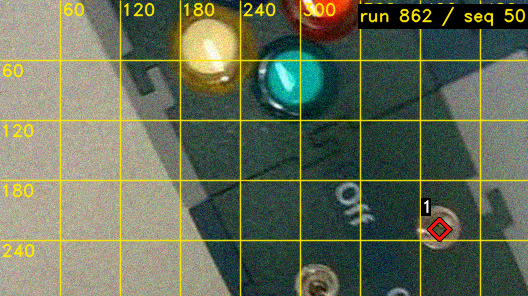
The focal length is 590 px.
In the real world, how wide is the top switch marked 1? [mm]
My estimate is 18 mm.
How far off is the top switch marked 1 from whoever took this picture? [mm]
The camera is 235 mm from the top switch marked 1.
